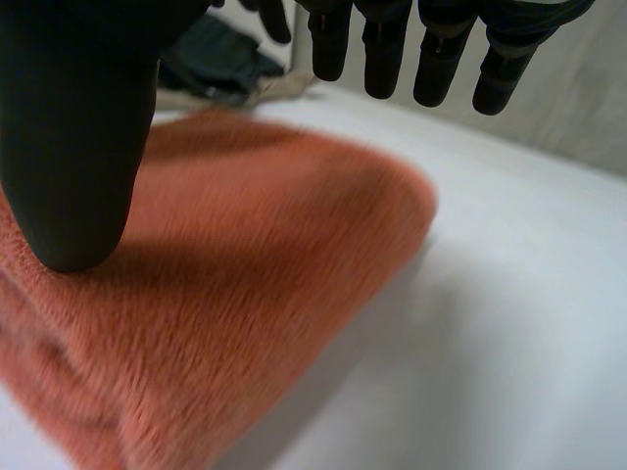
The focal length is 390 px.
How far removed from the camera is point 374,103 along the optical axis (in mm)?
711

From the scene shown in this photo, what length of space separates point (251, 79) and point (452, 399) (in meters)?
0.47

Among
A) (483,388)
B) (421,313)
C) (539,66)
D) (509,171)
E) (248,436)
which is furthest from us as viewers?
(539,66)

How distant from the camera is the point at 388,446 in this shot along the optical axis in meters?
0.14

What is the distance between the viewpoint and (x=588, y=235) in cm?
31.7

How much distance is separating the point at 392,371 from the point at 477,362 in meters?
0.04

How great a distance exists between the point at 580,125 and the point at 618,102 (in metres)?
0.05

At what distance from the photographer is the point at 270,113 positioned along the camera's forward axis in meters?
0.52

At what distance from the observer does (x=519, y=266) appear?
0.846 feet

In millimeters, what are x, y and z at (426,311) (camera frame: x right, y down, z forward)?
(62, 43, 205)

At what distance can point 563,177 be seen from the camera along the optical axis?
1.507 feet

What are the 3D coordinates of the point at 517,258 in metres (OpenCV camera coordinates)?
(0.144, 0.018, 0.267)

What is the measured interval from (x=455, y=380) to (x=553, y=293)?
0.11 metres

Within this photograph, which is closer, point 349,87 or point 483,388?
point 483,388

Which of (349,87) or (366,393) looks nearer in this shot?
(366,393)

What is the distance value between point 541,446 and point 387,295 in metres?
0.09

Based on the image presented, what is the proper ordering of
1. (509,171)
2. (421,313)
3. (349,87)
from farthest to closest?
(349,87)
(509,171)
(421,313)

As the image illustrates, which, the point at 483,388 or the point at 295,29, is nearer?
the point at 483,388

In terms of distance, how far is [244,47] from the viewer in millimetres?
593

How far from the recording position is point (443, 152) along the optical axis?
18.64 inches

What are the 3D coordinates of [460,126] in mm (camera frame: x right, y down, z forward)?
(253, -176, 645)

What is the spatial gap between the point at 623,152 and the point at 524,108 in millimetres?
140

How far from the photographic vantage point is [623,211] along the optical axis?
0.38 m
